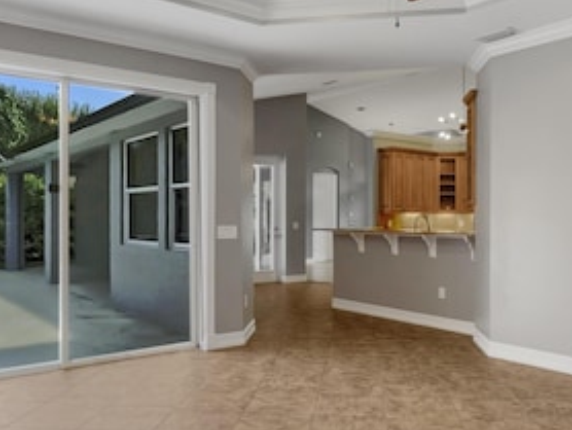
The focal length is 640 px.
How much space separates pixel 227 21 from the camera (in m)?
4.98

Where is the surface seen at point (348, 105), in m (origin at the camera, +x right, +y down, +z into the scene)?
(1.10, -1.85, 11.47)

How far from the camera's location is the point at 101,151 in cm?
591

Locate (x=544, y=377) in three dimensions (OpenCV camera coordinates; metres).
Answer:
(1.97, 1.25, 4.73)

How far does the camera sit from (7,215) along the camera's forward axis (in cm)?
498

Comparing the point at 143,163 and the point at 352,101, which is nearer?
the point at 143,163

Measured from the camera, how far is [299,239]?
1157 centimetres

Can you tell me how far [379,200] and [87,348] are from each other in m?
7.49

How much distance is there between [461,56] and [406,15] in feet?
4.34

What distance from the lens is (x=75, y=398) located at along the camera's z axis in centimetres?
413

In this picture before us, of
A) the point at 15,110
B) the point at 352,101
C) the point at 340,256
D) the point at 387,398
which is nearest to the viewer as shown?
the point at 387,398

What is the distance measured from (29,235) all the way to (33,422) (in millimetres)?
1897

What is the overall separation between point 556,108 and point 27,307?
4.57 metres

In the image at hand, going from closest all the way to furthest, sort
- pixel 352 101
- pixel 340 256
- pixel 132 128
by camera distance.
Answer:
1. pixel 132 128
2. pixel 340 256
3. pixel 352 101

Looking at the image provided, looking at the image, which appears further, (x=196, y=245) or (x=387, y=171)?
(x=387, y=171)

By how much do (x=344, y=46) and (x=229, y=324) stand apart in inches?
106

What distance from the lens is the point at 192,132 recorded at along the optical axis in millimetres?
5862

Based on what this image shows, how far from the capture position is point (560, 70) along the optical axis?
515 cm

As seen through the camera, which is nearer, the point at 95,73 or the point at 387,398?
the point at 387,398

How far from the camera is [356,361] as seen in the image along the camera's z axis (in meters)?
5.31

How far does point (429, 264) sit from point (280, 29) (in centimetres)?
323

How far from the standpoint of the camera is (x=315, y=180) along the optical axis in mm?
12911

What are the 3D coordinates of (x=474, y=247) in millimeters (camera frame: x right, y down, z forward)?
(1914, 360, 6462)
